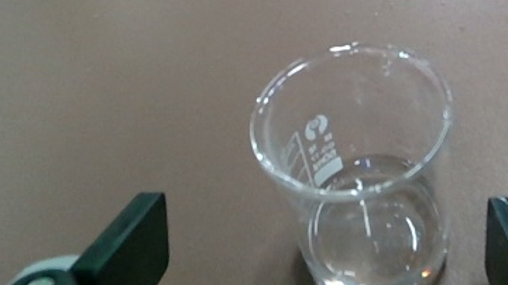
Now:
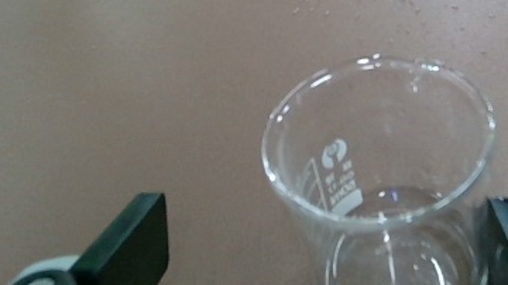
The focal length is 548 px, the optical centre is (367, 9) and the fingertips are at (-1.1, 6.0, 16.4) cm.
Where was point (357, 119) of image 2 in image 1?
[336, 98]
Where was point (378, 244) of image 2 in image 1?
[352, 210]
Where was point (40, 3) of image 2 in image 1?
out of view
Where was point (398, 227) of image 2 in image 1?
[370, 196]
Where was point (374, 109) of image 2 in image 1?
[351, 89]
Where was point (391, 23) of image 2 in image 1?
out of view
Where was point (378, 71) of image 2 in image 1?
[354, 56]
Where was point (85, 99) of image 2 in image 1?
[87, 69]
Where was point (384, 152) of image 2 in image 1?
[361, 126]
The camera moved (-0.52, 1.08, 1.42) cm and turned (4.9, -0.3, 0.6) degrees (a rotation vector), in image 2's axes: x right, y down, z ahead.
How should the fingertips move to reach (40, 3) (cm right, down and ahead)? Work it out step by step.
Same point in image 1: out of view, so can't triangulate
Estimated depth ≈ 31.3 cm
Right of the camera ≈ -18.9 cm
Down from the camera ≈ -0.3 cm
From the fingertips = (right, down, depth) - fingertips = (-18.9, -0.3, 31.3) - (-1.1, 6.0, 16.4) = (-17.8, -6.3, 14.9) cm
If I closed now, would that point be between the fingertips? no
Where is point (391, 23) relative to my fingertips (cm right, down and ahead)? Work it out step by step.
Same point in image 1: out of view, so can't triangulate
Estimated depth ≈ 25.4 cm
Right of the camera = (x - centre x) × depth / focal length = (391 - 367) × 25.4 / 548 = 1.1 cm
Down from the camera = (y - centre y) × depth / focal length = (23 - 9) × 25.4 / 548 = 0.6 cm
From the fingertips = (right, down, depth) - fingertips = (1.1, 0.6, 25.4) - (-1.1, 6.0, 16.4) = (2.2, -5.4, 9.0) cm
If I closed now, would that point be between the fingertips? no
